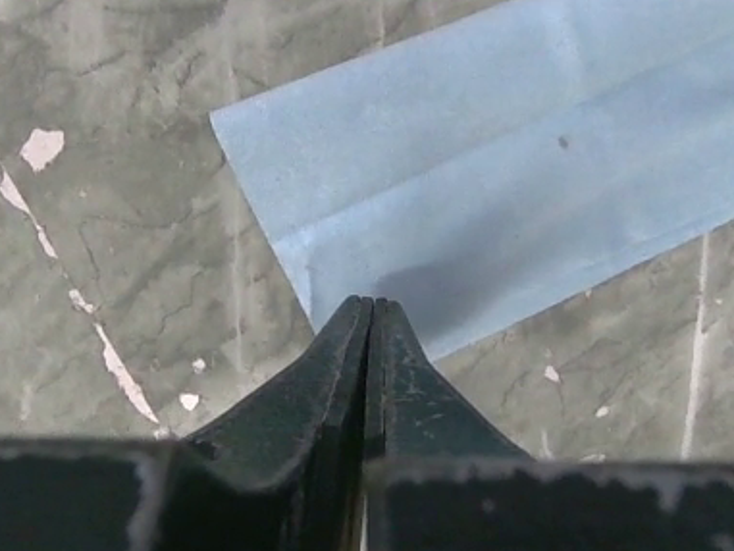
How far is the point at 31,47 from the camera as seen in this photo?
0.449ft

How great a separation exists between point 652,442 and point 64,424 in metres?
0.137

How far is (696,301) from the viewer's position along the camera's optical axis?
17.4 centimetres

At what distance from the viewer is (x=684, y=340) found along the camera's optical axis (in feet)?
0.581

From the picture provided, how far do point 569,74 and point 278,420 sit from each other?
0.318ft

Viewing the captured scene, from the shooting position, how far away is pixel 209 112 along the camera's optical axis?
145mm

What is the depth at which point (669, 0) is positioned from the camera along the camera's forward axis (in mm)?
144

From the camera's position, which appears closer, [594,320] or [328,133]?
[328,133]

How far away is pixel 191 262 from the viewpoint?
0.509ft

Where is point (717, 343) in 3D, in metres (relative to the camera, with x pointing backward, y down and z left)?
(-0.179, 0.016, -0.085)

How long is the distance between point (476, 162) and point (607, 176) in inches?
1.15

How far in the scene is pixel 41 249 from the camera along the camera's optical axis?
150 mm

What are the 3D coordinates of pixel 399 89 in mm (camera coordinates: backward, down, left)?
(-145, -36, -7)

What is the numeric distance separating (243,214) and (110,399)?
0.162 ft

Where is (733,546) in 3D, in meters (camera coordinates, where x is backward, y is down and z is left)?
(-0.031, 0.011, -0.015)

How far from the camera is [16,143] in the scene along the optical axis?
14.3 cm

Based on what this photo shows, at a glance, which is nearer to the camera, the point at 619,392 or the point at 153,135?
the point at 153,135

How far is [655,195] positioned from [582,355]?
0.041m

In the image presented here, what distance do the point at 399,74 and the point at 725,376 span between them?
0.110 meters

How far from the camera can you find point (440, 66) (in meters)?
0.145

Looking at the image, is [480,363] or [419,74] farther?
[480,363]
